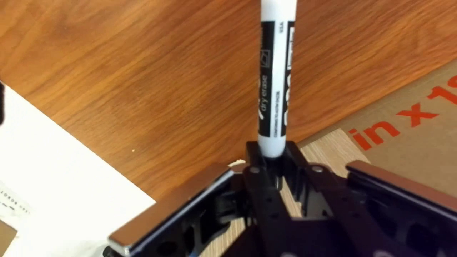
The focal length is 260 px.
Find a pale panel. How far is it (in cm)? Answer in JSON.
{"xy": [330, 146], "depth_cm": 25.7}
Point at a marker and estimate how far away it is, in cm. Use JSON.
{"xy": [276, 79], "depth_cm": 13.1}
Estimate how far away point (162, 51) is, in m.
0.21
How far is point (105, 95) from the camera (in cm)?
22.4
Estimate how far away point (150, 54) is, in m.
0.21
